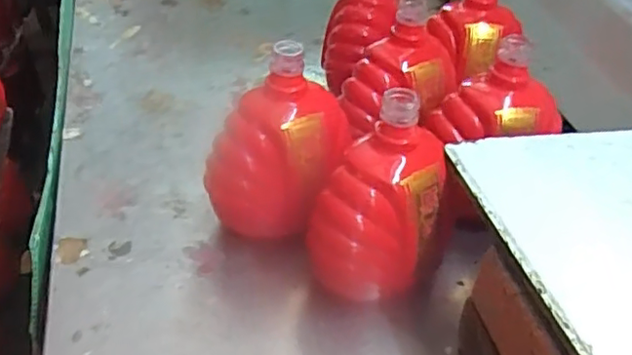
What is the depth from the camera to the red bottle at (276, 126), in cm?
52.7
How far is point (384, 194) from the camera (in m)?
0.441
